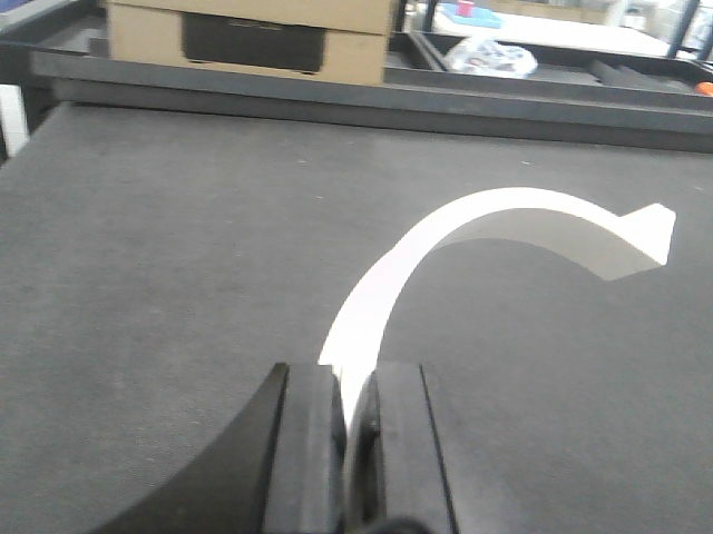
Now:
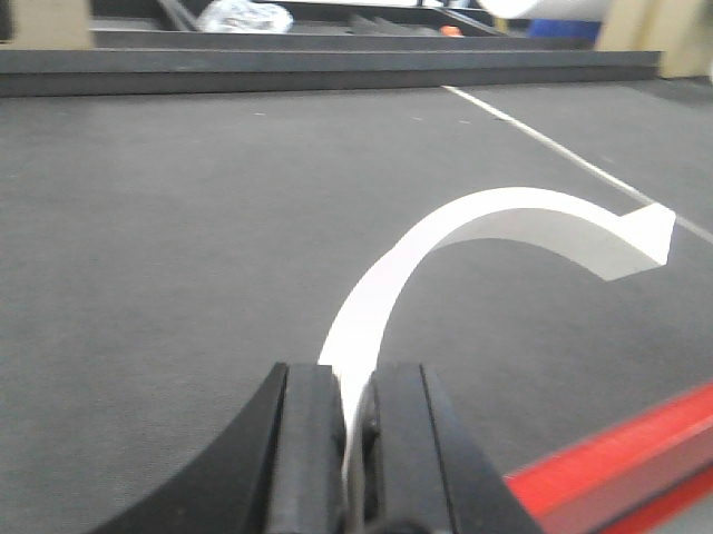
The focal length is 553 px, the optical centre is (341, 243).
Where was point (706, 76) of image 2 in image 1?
out of view
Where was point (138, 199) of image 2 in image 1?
[408, 213]
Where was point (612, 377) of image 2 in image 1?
out of view
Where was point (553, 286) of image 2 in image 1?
out of view
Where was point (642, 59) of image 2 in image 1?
out of view
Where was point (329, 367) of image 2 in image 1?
on the gripper
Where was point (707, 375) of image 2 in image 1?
out of view
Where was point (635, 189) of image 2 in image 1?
out of view
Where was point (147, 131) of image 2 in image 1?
[412, 157]
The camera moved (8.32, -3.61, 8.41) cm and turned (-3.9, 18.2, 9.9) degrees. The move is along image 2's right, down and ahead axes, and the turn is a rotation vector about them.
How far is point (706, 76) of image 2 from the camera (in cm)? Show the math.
Same point in image 1: out of view, so can't triangulate
Depth ~ 164.0 cm
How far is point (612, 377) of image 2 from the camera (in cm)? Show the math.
Same point in image 1: out of view, so can't triangulate
Depth ~ 51.6 cm
